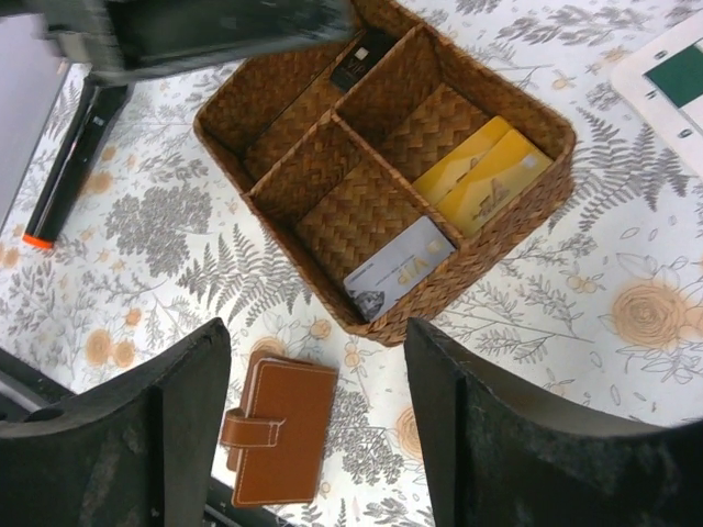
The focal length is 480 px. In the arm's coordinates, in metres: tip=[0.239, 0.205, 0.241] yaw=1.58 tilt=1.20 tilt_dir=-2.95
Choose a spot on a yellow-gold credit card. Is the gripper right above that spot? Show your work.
Yellow-gold credit card: at (514, 161)
Going straight down, the gripper lands at: (456, 373)
Offset right in the picture: about 0.059 m
Offset up in the picture: about 0.148 m
Picture right, in the arm's axes = (cos(yaw), sin(yaw)) = (cos(1.58), sin(1.58)) = (-0.009, 1.000)
Picture up, in the arm's axes = (-sin(yaw), cos(yaw)) = (-1.000, -0.009)
Move = offset right * picture right + offset up * picture up = 0.059 * (-0.009, 1.000) + 0.148 * (-1.000, -0.009) = (-0.149, 0.058) m
Target = tip + move = (0.239, 0.205) + (-0.149, 0.058) = (0.090, 0.263) m
Length of the move = sqrt((-0.149)^2 + 0.058^2) = 0.160 m
Lined up (within 0.02 m)? 0.160 >= 0.02, so no
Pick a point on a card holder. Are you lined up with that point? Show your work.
Card holder: at (275, 430)
Going straight down, the gripper lands at: (456, 373)
Offset right in the picture: about -0.124 m
Offset up in the picture: about -0.041 m
Picture right, in the arm's axes = (cos(yaw), sin(yaw)) = (cos(1.58), sin(1.58)) = (-0.009, 1.000)
Picture up, in the arm's axes = (-sin(yaw), cos(yaw)) = (-1.000, -0.009)
Move = offset right * picture right + offset up * picture up = -0.124 * (-0.009, 1.000) + (-0.041) * (-1.000, -0.009) = (0.042, -0.124) m
Target = tip + move = (0.239, 0.205) + (0.042, -0.124) = (0.281, 0.081) m
Length of the move = sqrt(0.042^2 + (-0.124)^2) = 0.131 m
Lined up (within 0.02 m)? 0.131 >= 0.02, so no
